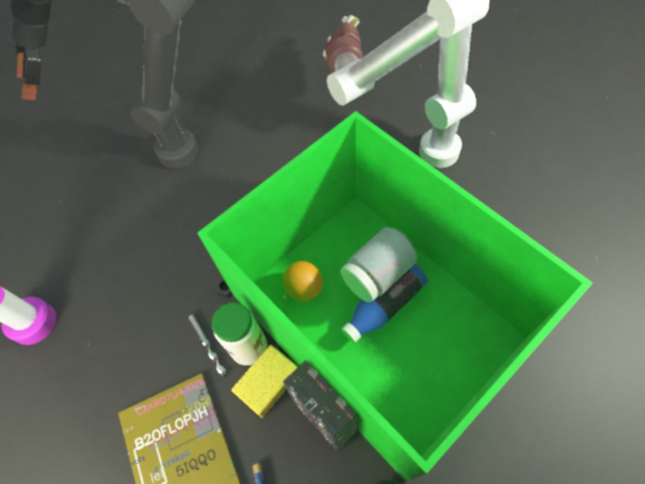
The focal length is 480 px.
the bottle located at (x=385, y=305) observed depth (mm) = 751
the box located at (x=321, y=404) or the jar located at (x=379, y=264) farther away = jar
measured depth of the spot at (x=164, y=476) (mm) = 694
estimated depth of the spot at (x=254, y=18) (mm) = 1189
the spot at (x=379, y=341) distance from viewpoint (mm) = 777
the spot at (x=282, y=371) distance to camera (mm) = 728
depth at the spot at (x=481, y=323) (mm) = 781
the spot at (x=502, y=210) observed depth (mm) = 884
